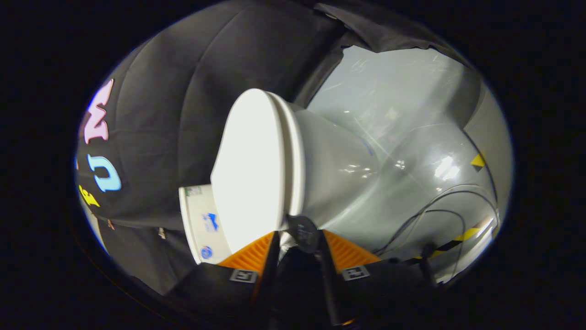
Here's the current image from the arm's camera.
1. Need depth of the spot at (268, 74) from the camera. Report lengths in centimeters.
45.9 cm from the camera.
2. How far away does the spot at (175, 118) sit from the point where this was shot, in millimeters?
Somewhere near 403 mm.
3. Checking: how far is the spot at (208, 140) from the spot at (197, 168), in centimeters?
Roughly 20.8 cm in a straight line.
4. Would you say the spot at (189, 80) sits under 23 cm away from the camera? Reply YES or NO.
NO.
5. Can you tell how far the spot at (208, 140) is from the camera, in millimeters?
It's 575 mm away.
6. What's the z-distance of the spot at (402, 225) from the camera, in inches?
Roughly 7.0 in.
